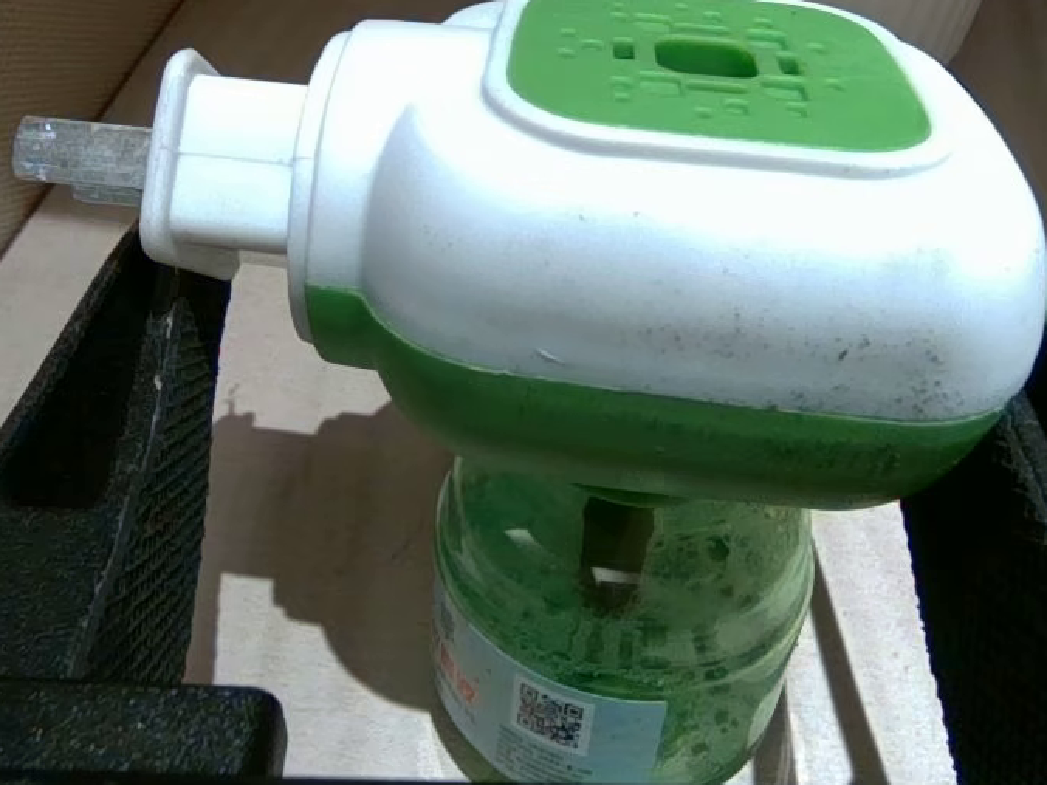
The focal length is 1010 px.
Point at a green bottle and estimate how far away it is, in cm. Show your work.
Location: (620, 623)
Opposite edges: (433, 614), (787, 667)
Apparent span = sqrt((787 - 433)**2 + (667 - 614)**2) = 358 px
Actual span ~ 3.6 cm
Distance = focal length * actual span / apparent span = 1010 * 3.6 / 358 = 10.2 cm
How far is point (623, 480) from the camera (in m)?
0.073
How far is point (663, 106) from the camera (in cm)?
6.9
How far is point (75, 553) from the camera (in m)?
0.065
